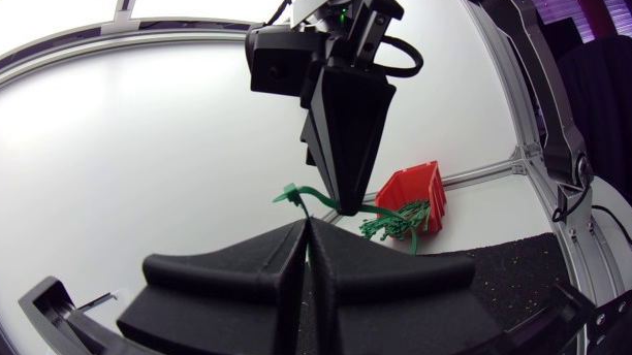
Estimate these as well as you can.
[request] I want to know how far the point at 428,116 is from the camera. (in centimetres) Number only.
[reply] 67.8
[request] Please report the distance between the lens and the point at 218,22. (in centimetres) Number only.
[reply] 61.4
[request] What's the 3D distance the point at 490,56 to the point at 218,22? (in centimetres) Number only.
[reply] 87.5
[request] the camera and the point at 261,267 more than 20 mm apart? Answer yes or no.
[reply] yes
